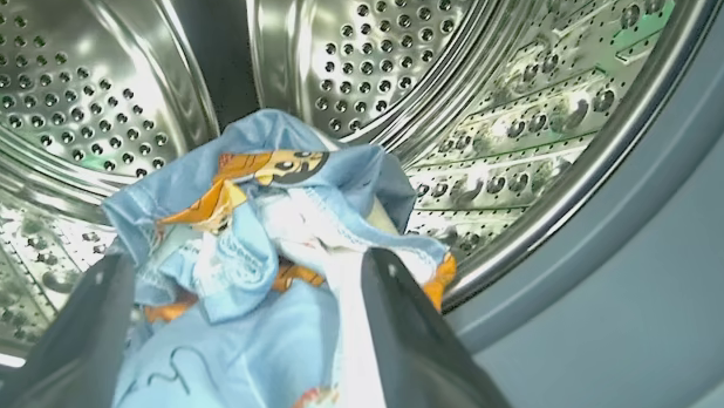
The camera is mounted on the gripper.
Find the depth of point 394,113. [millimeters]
472mm
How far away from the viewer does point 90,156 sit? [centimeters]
43.8cm
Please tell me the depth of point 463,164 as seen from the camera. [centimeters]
42.3cm
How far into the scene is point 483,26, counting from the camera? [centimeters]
45.7cm
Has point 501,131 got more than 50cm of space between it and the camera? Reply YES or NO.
NO
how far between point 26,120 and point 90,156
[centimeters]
5.7cm
